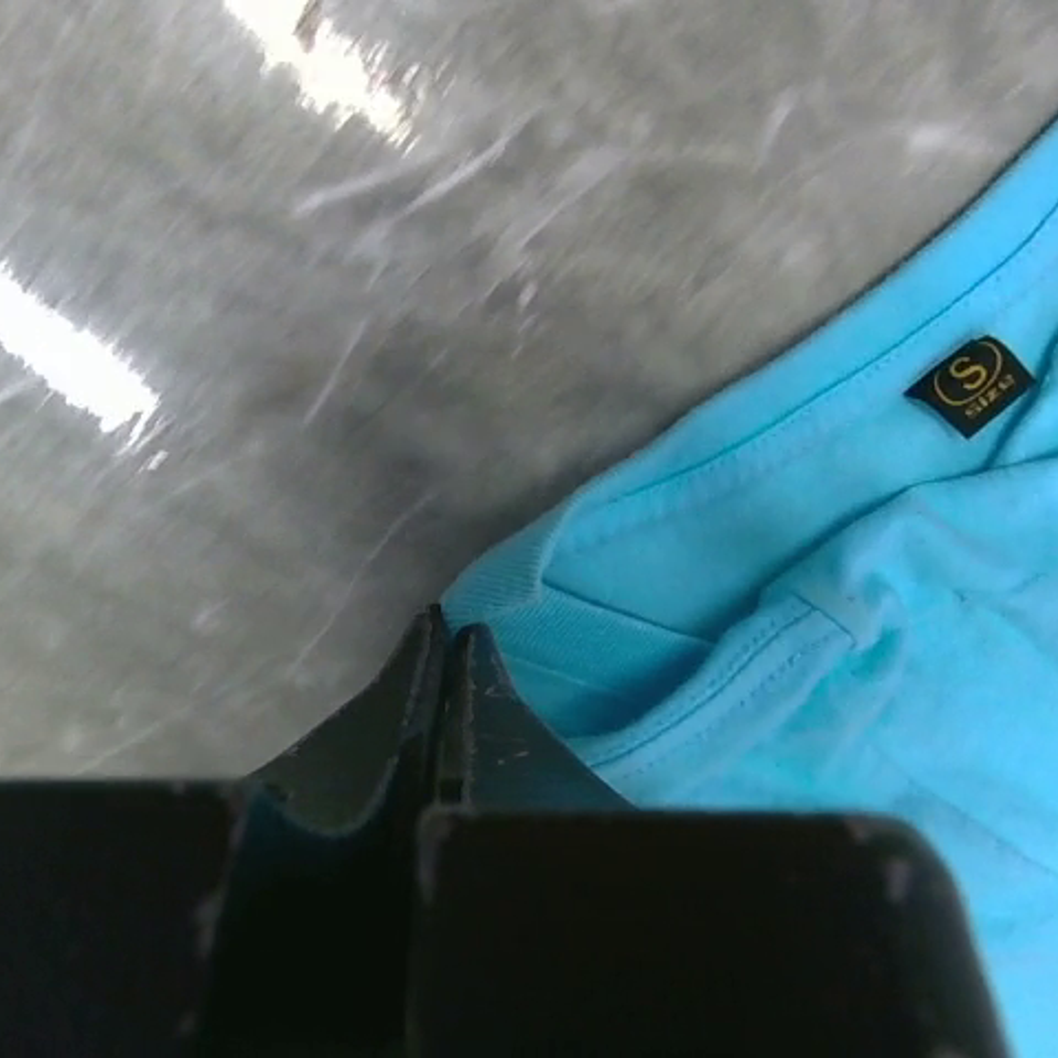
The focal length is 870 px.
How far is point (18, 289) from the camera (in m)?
0.129
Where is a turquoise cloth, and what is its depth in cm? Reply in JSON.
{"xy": [829, 600], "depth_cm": 16.5}
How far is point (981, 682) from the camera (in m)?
0.181
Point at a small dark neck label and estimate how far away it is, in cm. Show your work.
Position in the image: (981, 380)
Opposite edges: (940, 413), (1011, 353)
Apparent size = √((1011 − 940)² + (413 − 353)²) = 93 px
Actual size ≈ 1.7 cm
Depth = focal length × actual size / apparent size = 870 × 1.7 / 93 = 15.9 cm
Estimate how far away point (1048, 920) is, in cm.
20.7
